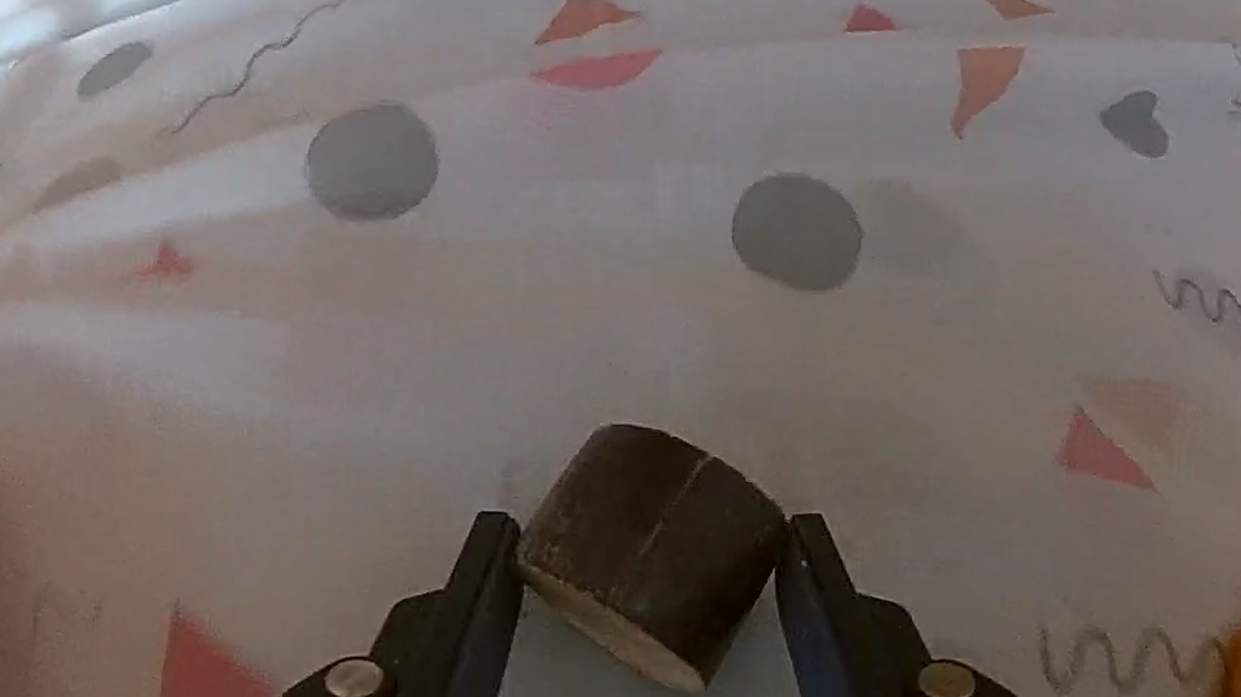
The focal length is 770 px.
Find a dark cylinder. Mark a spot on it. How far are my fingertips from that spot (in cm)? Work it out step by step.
Where the fingertips would meet: pixel (644, 528), depth ≈ 13.1 cm
Dark cylinder: pixel (645, 570), depth ≈ 9.6 cm
Forward = object depth - fingertip depth = 9.6 - 13.1 = -3.5 cm
Right of the fingertips ≈ 0.0 cm
Down from the fingertips ≈ -0.4 cm
Straight-line distance = √(forward² + right² + down²) = √((-3.5)² + 0.0² + (-0.4)²) = 3.5 cm
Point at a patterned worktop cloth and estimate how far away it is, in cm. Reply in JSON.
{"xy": [777, 259], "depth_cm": 17.2}
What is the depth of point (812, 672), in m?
0.09
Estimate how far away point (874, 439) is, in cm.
14.9
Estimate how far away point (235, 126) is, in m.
0.18
